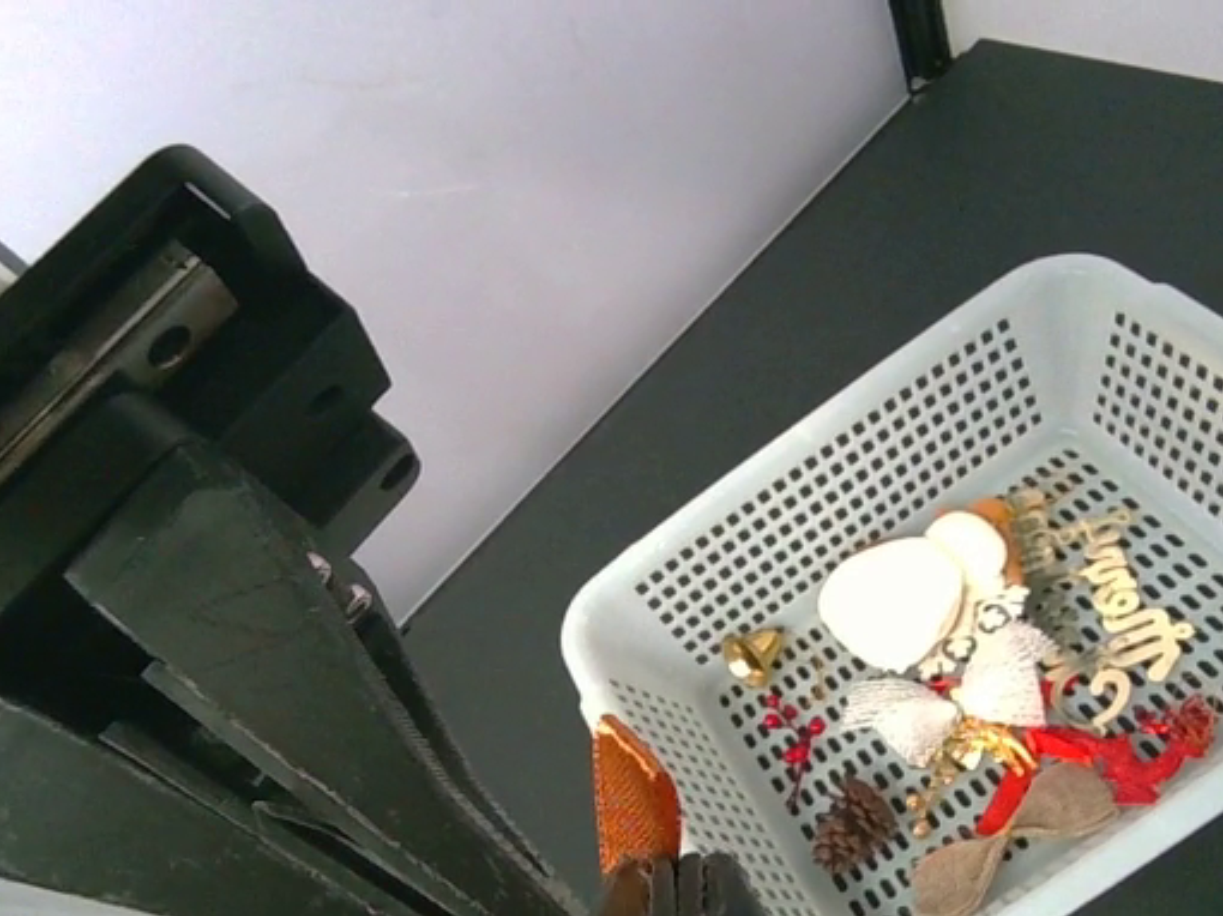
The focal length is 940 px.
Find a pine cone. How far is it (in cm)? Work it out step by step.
Location: (857, 826)
Opposite edges: (826, 869), (876, 793)
Span in pixels = √((876 - 826)² + (869 - 793)²) = 91 px
Actual span ≈ 4.6 cm
Depth = focal length × actual span / span in pixels = 940 × 4.6 / 91 = 47.5 cm
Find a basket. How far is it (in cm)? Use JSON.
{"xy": [1085, 384], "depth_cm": 51.8}
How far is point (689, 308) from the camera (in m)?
0.793
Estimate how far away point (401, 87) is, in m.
0.566
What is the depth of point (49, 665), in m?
0.104
